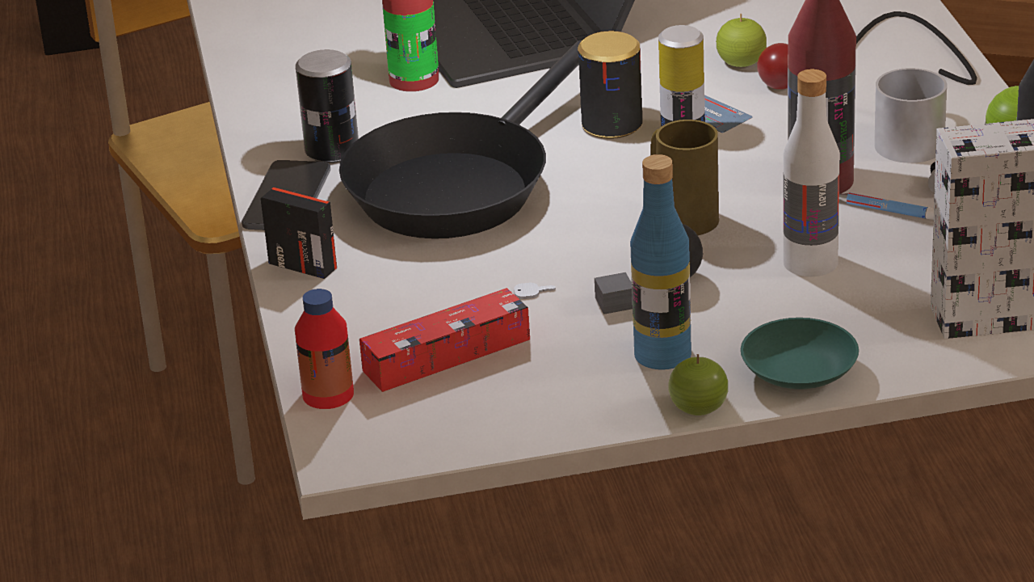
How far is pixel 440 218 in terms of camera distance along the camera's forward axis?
2.93 m

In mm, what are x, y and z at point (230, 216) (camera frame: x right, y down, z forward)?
(-436, -114, 3990)

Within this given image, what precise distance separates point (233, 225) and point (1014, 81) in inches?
58.34

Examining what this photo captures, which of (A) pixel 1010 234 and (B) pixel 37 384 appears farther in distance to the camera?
(B) pixel 37 384

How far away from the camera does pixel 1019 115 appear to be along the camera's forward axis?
9.216ft

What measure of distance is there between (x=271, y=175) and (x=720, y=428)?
729mm

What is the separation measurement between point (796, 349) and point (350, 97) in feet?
2.21

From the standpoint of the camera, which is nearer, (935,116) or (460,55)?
(935,116)

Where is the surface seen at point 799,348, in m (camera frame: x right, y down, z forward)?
(0.294, 0.060, 2.731)

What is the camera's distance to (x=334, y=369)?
2.67m

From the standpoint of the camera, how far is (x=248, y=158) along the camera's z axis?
3148 millimetres

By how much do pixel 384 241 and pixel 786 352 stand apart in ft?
1.66

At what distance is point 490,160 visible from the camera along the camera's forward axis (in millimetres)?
3102

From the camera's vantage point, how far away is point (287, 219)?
288.8 centimetres

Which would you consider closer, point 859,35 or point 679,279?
point 679,279

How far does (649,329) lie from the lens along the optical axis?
106.21 inches

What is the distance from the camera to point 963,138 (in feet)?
8.71
